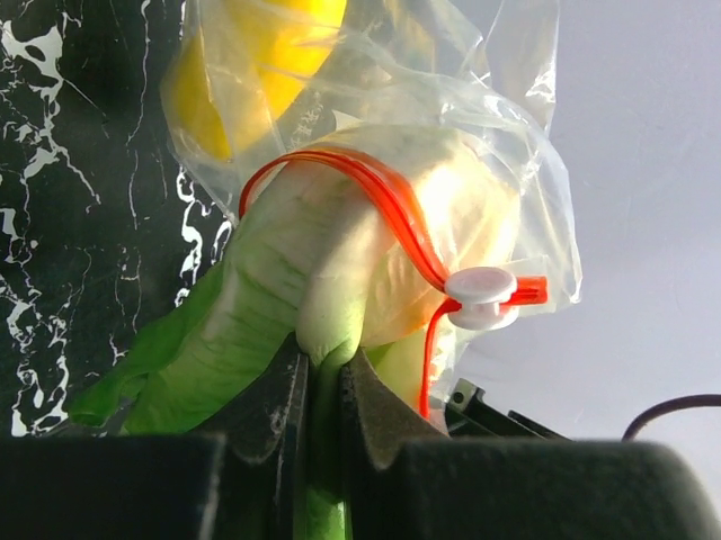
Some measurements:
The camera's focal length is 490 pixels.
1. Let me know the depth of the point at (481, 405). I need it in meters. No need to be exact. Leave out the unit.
0.26
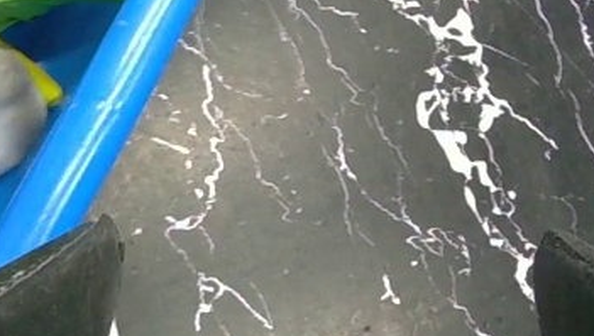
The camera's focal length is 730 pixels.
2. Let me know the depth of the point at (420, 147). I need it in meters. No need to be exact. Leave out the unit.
0.38
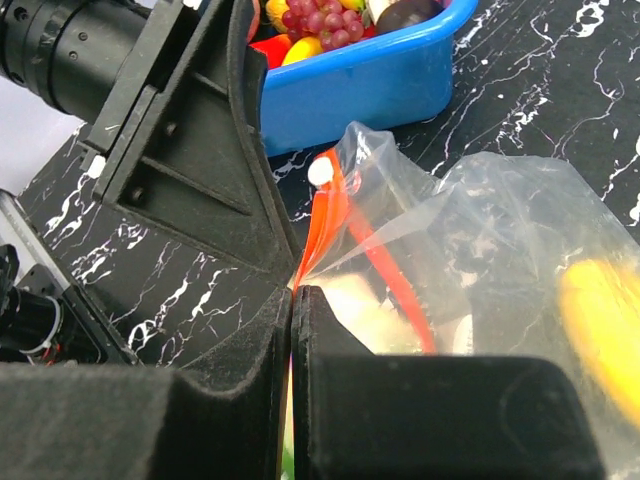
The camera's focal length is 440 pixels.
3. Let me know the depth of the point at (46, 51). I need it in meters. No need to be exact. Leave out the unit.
0.18
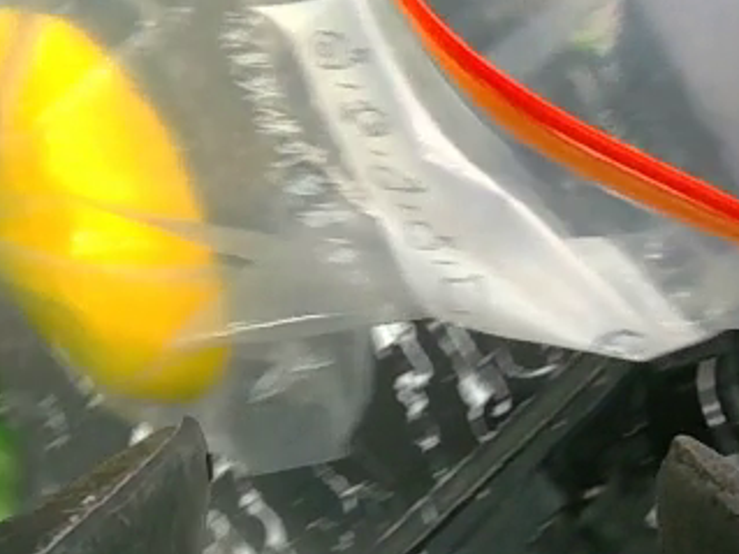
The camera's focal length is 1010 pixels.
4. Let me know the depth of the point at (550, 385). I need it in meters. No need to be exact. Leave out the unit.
0.56
